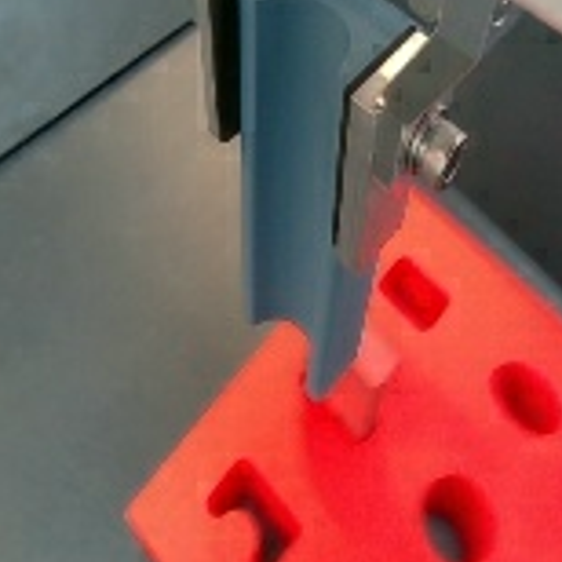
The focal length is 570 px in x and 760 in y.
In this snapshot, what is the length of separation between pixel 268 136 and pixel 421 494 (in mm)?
192

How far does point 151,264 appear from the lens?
1.316 feet

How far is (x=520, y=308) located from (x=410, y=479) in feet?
0.35

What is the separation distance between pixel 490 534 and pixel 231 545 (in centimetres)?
13.1

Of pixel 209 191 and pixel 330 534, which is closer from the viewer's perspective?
pixel 330 534

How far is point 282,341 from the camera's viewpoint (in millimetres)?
324

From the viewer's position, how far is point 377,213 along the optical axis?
0.411ft

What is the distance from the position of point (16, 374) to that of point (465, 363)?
0.28m

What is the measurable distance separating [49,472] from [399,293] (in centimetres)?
23.1

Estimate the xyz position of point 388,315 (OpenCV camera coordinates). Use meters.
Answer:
(0.063, 0.015, 0.333)

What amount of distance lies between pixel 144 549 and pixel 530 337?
240 millimetres

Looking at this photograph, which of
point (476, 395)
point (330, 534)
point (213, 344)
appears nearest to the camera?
point (330, 534)

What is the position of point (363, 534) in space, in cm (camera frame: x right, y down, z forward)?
(4.1, 9.4, 28.2)

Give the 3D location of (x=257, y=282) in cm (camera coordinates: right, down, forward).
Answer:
(-0.8, 0.0, 18.9)

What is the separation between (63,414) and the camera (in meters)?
0.35

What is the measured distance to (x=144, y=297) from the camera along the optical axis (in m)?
0.39

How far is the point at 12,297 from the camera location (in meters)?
0.39

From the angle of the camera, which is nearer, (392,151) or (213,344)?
(392,151)

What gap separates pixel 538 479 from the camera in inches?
11.64

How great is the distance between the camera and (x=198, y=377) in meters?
0.37

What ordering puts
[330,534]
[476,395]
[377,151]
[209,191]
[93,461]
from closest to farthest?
[377,151], [330,534], [476,395], [93,461], [209,191]

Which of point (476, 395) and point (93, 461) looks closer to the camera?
point (476, 395)

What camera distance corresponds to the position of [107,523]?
0.33 metres
